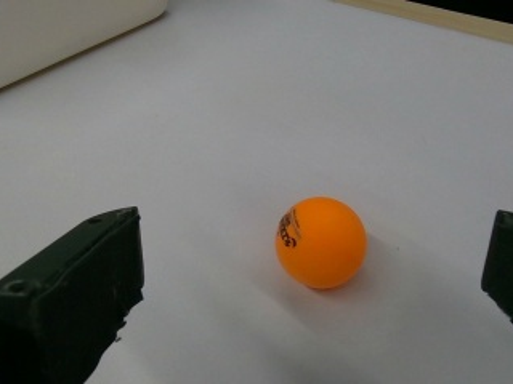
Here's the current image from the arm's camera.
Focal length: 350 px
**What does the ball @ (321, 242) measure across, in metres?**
0.038 m

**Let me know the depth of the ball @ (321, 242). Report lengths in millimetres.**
137 mm

